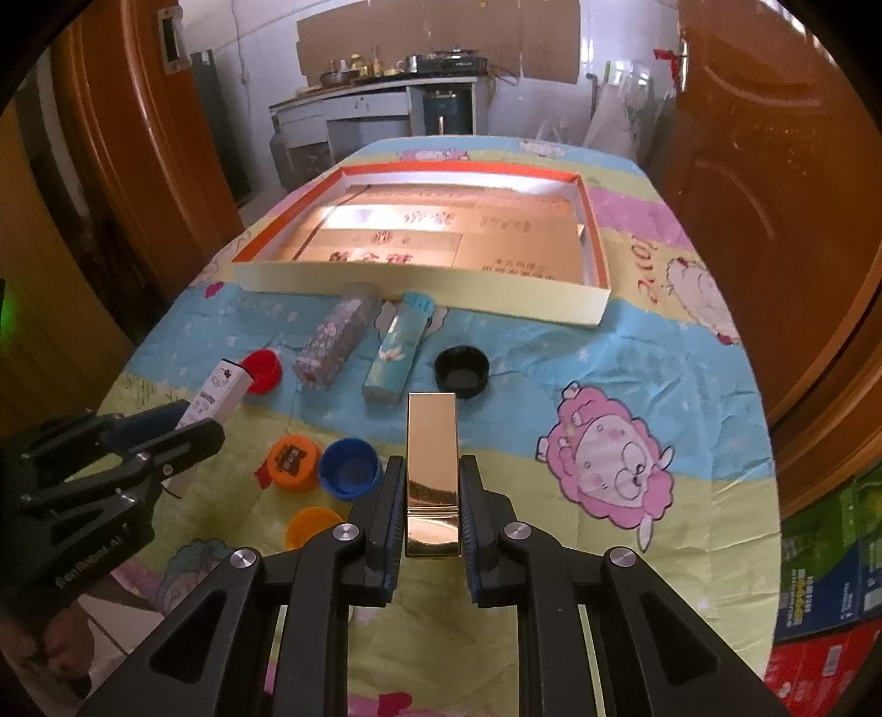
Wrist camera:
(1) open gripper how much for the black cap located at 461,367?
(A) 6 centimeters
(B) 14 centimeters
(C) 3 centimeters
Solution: (C)
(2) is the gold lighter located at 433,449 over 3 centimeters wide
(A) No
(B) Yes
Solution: (A)
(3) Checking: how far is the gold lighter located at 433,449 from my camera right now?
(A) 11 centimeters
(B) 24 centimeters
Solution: (A)
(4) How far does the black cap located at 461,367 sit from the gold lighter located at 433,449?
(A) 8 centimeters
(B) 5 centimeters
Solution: (A)
